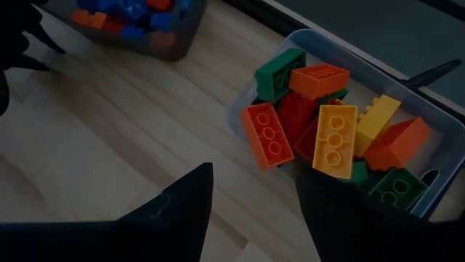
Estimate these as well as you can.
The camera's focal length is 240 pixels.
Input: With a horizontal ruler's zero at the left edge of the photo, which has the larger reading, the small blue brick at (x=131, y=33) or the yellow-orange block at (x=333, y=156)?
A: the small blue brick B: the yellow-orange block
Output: B
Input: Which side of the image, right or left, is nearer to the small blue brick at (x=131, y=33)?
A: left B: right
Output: A
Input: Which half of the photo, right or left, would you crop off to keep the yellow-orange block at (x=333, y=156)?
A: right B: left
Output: B
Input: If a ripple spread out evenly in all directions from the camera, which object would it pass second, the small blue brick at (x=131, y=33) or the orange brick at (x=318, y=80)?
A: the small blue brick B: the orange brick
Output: A
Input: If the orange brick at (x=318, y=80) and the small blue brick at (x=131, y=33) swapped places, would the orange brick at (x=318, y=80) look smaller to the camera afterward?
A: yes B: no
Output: A
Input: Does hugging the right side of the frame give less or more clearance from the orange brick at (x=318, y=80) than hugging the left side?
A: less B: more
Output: A
